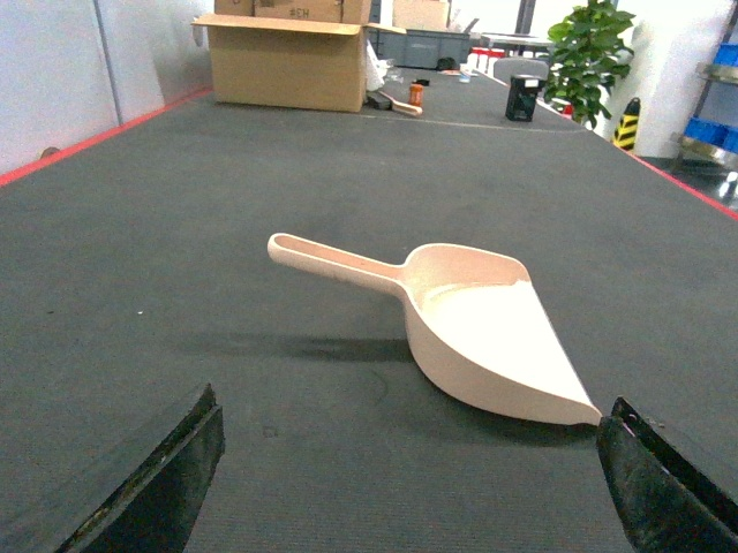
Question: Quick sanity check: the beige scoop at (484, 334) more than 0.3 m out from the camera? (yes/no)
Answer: Yes.

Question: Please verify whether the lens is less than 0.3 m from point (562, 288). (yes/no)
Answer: No.

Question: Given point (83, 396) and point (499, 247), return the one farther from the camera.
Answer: Point (499, 247).

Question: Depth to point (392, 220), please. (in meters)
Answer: 0.739 m.

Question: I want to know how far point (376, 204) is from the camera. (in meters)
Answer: 0.798 m.

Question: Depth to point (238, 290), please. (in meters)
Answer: 0.519 m.

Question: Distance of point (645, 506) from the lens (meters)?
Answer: 0.085 m.

